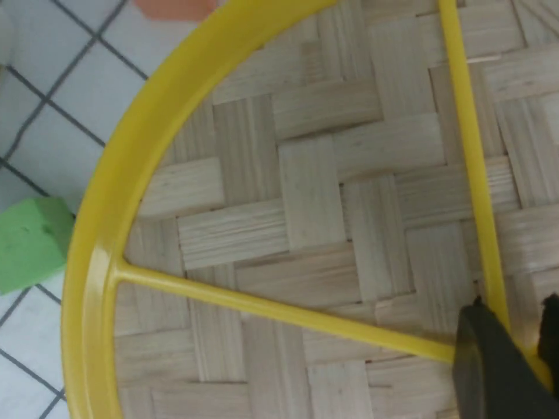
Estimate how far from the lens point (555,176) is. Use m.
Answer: It's roughly 0.124m from the lens.
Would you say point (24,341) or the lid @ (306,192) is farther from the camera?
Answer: Point (24,341) is farther.
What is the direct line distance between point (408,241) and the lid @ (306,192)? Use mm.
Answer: 28mm or so.
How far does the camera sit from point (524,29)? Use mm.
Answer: Maybe 131mm.
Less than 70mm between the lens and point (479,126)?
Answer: no
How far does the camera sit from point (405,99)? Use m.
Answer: 0.130m, roughly.
